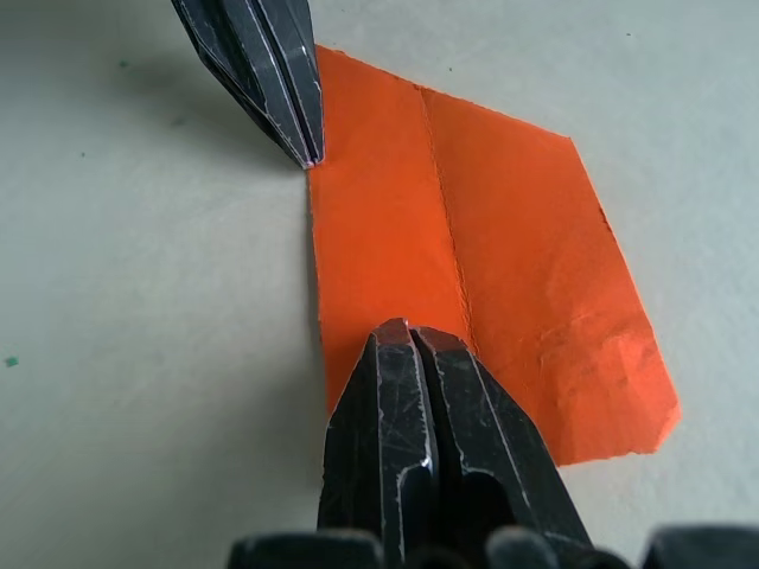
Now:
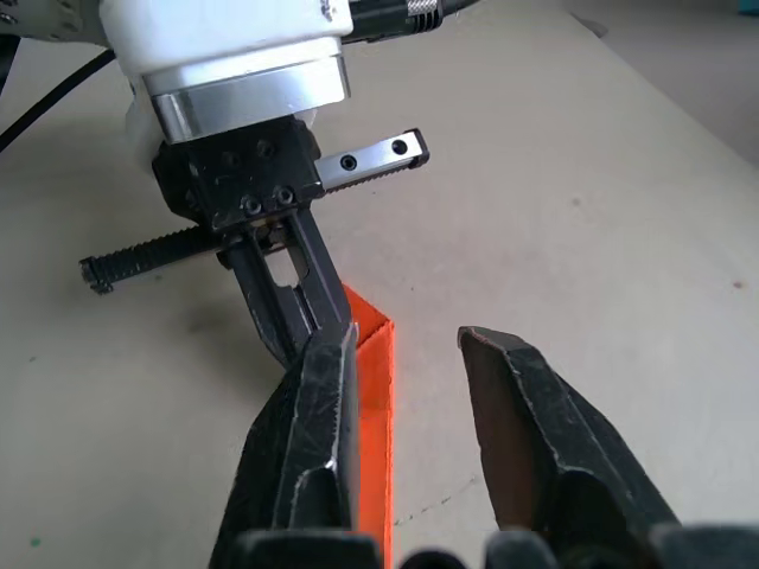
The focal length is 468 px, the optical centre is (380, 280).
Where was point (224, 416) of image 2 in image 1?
[232, 224]
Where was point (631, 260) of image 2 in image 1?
[736, 31]
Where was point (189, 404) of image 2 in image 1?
[185, 212]
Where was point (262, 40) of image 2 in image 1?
out of view
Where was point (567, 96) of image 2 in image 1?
out of view
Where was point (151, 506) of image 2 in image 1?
[151, 326]
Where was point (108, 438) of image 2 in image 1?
[88, 252]
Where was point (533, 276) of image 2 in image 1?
[609, 55]
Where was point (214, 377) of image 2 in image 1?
[214, 180]
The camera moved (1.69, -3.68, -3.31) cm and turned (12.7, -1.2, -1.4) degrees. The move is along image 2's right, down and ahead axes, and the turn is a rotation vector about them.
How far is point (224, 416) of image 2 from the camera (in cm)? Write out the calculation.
In image 1: (232, 224)
Lens distortion: small
Without the rotation = (232, 224) rotated by (-12.7, 1.2, 1.4) degrees = (243, 325)
Parallax in y = 325 - 416 = -91 px
Pixels from centre = 325 - 280 = 45 px
Depth = (focal length · move down - pixels from centre · move ahead) / parallax = (468 · (-3.68) - 45 · (-3.31)) / (-91) = (-1722.24 - (-148.95)) / (-91) = -1573.29 / (-91) = 17.3 cm
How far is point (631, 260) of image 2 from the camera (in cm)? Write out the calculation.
In image 1: (736, 31)
Lens distortion: small
Without the rotation = (736, 31) rotated by (-12.7, 1.2, 1.4) degrees = (725, 157)
Parallax in y = 157 - 260 = -103 px
Pixels from centre = 157 - 280 = -123 px
Depth = (focal length · move down - pixels from centre · move ahead) / parallax = (468 · (-3.68) - (-123) · (-3.31)) / (-103) = (-1722.24 - 407.13) / (-103) = -2129.37 / (-103) = 20.7 cm
